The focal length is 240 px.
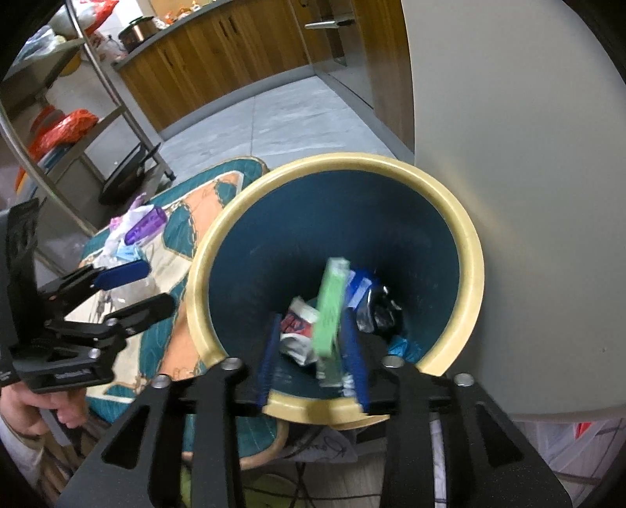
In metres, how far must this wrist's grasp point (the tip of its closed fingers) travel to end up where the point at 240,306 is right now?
0.149

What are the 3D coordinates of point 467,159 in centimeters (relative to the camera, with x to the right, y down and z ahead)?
(12.3, -7.9, 15.2)

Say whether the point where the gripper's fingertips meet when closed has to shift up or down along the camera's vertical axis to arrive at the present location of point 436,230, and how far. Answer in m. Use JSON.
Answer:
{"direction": "up", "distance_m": 0.063}

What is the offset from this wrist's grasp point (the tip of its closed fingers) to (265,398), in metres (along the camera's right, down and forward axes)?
(-0.016, 0.008, -0.063)

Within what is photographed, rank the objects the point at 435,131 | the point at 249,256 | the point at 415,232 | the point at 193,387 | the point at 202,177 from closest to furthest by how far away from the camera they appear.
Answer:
the point at 193,387, the point at 435,131, the point at 415,232, the point at 249,256, the point at 202,177

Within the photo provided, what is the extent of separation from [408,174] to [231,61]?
1.609 meters

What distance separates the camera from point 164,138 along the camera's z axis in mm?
1398

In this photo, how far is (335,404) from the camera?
0.420ft

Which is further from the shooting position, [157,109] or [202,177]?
[157,109]

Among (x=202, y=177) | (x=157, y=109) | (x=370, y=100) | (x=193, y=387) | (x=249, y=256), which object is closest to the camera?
(x=193, y=387)

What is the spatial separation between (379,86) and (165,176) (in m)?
0.974

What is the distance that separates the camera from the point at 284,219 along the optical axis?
0.289 m

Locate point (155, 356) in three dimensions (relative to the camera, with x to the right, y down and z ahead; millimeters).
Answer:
(-174, 107, 207)

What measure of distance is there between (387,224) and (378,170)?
0.072 metres

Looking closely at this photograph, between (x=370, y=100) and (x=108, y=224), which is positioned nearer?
(x=370, y=100)

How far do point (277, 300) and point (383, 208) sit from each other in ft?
0.599

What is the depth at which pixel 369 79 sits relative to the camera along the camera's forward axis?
51.0cm

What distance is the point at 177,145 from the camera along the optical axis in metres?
1.231

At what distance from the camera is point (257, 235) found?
278 mm

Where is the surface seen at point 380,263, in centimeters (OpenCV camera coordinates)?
(9.6, 0.6, 33.6)

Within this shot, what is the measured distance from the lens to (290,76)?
1276 millimetres

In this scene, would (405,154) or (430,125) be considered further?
(405,154)

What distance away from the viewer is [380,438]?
296 mm

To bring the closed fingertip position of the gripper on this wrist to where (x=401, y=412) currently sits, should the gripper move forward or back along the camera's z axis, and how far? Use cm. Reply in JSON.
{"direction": "back", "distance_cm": 7.7}

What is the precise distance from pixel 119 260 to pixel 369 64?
68.6 cm

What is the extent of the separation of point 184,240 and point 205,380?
10.75 inches

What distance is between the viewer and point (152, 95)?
109.8 cm
